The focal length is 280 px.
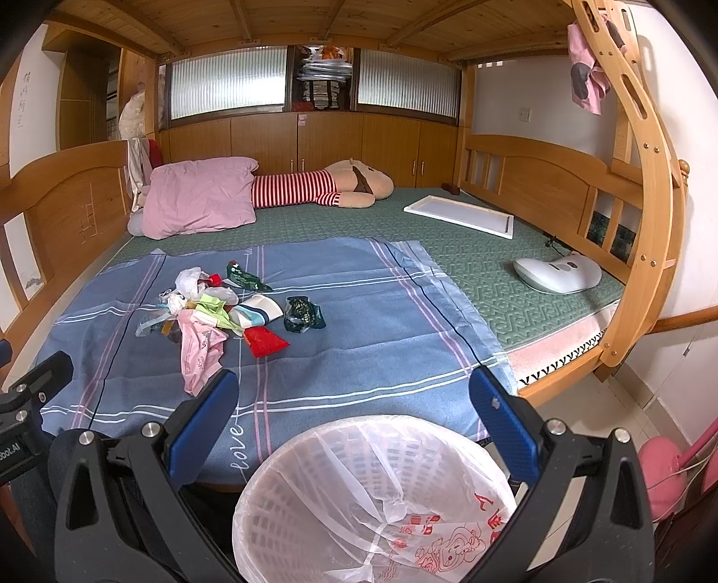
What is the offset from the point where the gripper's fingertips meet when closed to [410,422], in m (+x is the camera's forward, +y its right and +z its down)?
(0.170, 0.065, 0.120)

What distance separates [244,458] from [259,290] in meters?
0.387

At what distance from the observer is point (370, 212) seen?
115.9 cm

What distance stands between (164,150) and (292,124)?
793mm

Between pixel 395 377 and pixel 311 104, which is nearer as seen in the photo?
pixel 395 377

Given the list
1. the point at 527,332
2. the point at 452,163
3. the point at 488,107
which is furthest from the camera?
the point at 452,163

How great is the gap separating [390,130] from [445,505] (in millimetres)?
1776

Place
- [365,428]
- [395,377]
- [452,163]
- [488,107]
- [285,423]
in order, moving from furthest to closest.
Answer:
[452,163]
[488,107]
[395,377]
[285,423]
[365,428]

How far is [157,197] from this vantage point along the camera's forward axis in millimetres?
870

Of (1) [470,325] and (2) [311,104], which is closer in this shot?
(1) [470,325]

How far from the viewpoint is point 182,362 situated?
0.346m

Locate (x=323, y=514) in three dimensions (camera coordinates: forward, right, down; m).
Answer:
(0.294, -0.045, 0.314)

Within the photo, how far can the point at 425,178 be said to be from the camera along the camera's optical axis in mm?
1721

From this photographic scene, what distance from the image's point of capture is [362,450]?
31.6cm

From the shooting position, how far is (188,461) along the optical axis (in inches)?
2.52

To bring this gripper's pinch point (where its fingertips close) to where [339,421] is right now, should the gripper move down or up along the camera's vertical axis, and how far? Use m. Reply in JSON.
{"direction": "down", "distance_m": 0.122}

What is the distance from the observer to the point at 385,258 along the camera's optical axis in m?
0.764

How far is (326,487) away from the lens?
1.003 ft

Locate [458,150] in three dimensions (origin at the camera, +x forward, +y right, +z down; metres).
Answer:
(1.636, 0.714, -0.975)

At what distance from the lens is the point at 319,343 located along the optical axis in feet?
1.556

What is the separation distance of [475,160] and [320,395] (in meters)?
1.759

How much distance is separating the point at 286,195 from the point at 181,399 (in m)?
1.053

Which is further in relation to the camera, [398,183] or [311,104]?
[398,183]

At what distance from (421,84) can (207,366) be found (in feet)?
6.296

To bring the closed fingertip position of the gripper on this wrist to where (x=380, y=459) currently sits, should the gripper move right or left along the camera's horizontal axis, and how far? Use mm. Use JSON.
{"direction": "right", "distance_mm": 32}

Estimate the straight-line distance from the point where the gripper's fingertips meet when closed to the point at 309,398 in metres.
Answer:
0.279

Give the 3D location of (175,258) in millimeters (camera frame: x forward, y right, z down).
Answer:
(731, -567, -102)
